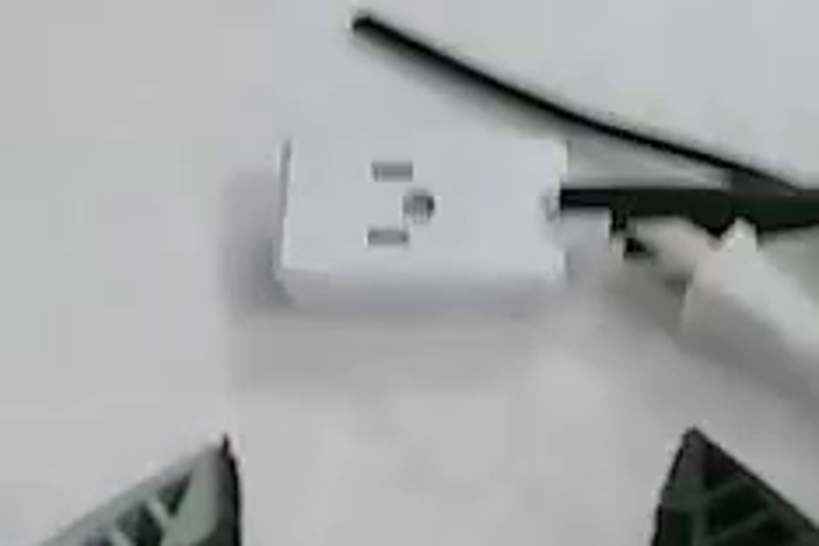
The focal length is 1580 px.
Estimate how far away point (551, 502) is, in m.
0.256
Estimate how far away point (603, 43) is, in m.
0.296
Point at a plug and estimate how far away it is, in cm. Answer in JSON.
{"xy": [404, 215], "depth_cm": 26.5}
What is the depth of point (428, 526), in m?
0.258
